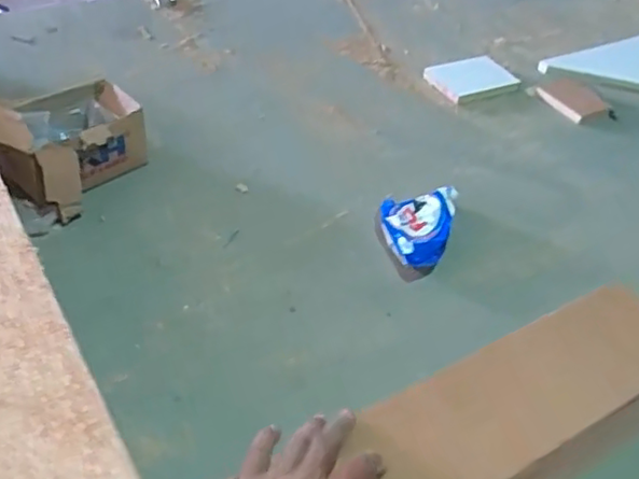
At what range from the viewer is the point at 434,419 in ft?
1.771

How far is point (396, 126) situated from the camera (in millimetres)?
1095

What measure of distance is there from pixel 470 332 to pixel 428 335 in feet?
0.159

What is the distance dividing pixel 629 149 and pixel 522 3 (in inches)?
25.43

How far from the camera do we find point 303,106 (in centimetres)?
110.8

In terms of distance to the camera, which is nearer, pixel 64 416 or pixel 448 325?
pixel 64 416

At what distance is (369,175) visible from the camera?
97.5 centimetres

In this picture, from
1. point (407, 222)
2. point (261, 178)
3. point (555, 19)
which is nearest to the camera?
point (407, 222)

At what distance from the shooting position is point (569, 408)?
56.7cm

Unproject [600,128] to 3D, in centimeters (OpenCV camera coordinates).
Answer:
(46.9, -18.5, 114.3)

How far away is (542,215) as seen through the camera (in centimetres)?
95.7

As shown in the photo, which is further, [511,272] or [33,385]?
[511,272]

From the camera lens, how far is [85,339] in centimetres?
72.2

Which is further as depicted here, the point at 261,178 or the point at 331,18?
the point at 331,18

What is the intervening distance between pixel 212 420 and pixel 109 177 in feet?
1.328

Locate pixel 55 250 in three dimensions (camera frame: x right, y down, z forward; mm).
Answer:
(-319, 13, 832)

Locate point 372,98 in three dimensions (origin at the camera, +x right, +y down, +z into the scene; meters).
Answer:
(0.090, -0.240, 1.163)

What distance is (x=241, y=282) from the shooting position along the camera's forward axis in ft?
2.667

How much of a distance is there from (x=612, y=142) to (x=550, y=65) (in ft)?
0.861

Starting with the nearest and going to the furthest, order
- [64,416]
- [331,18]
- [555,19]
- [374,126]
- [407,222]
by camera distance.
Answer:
[64,416] < [407,222] < [374,126] < [331,18] < [555,19]

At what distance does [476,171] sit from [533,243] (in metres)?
0.164

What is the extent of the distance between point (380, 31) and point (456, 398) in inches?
38.43

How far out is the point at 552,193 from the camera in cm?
101.8
